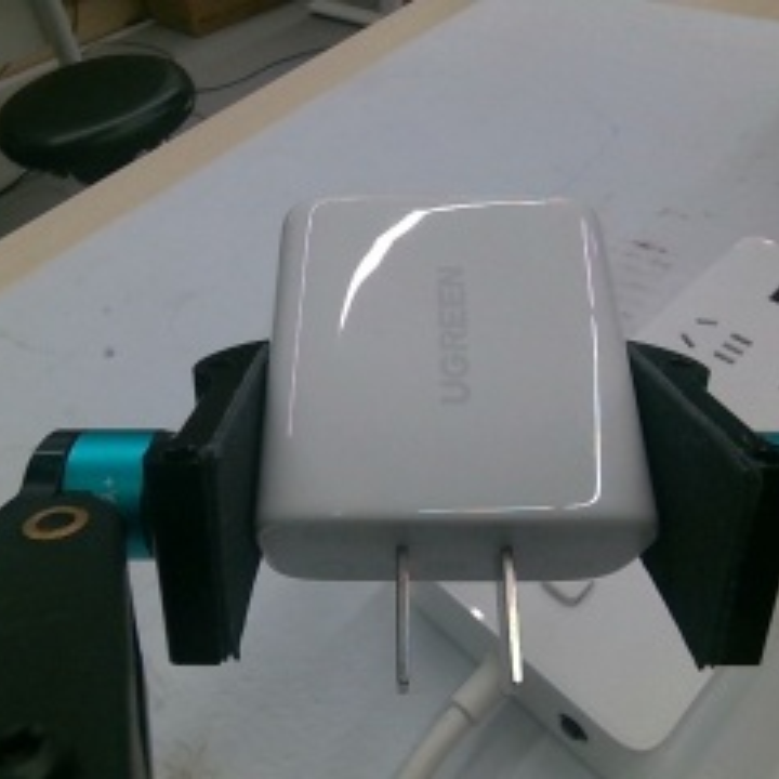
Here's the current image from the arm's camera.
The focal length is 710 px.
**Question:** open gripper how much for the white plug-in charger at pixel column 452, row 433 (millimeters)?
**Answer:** 49 mm

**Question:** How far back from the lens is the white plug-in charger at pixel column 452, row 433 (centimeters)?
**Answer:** 9.1 cm

